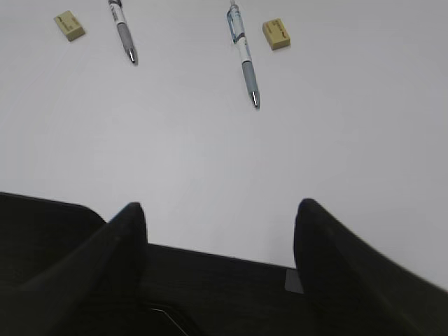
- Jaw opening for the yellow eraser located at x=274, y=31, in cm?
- 2.3 cm.
